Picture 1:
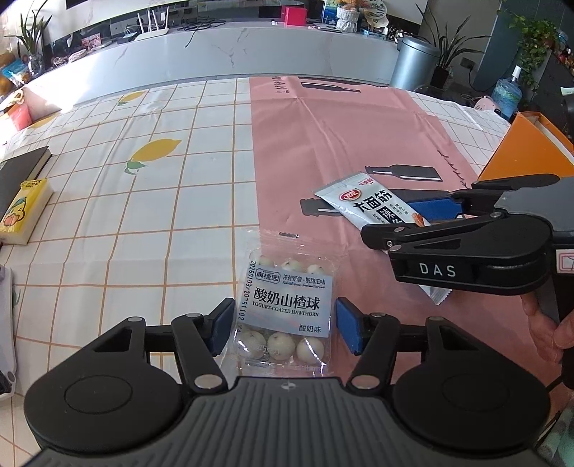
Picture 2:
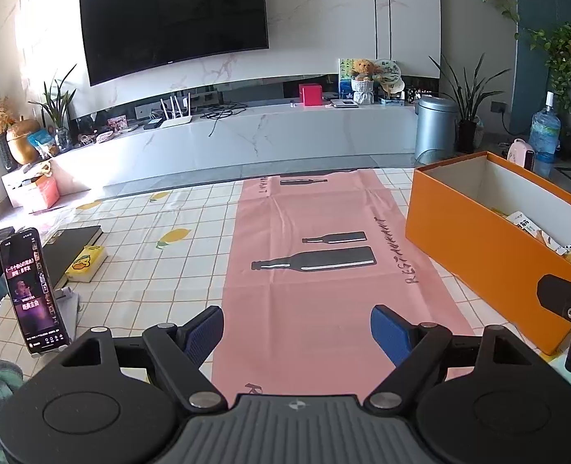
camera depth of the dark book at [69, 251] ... 48 centimetres
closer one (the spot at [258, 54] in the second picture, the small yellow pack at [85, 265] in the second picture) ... the small yellow pack at [85, 265] in the second picture
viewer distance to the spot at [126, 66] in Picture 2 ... 158 centimetres
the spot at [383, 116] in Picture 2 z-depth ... 175 centimetres
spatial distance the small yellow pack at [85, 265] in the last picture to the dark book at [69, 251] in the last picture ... 10 centimetres
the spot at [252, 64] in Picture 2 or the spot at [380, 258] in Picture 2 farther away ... the spot at [252, 64] in Picture 2
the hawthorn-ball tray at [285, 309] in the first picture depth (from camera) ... 15 centimetres
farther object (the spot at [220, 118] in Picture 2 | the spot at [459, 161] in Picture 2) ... the spot at [220, 118] in Picture 2
